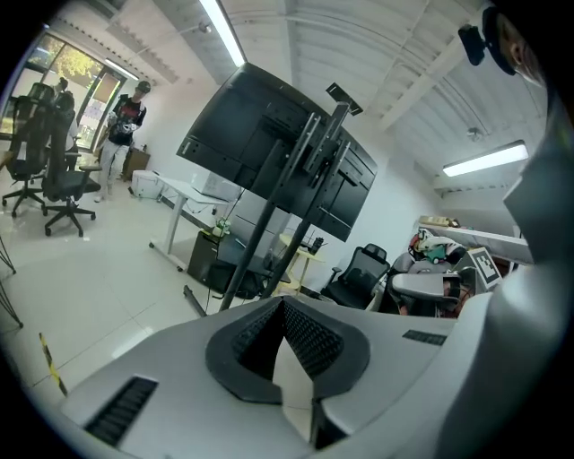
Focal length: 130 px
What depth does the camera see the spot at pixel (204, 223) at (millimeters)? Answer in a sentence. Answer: Looking through the camera, the spot at pixel (204, 223) is about 2257 millimeters away.
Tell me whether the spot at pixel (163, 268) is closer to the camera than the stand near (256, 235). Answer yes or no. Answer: No
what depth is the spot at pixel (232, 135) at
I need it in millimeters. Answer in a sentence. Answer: The spot at pixel (232, 135) lies at roughly 590 millimeters from the camera.
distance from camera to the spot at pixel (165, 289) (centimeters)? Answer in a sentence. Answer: From where the picture was taken, the spot at pixel (165, 289) is about 87.3 centimeters away.
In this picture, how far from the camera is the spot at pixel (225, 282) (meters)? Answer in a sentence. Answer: From the viewpoint of this photo, the spot at pixel (225, 282) is 1.205 meters away.
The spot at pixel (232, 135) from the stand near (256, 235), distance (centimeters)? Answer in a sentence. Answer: Measured point to point, the spot at pixel (232, 135) and the stand near (256, 235) are 52.1 centimeters apart.
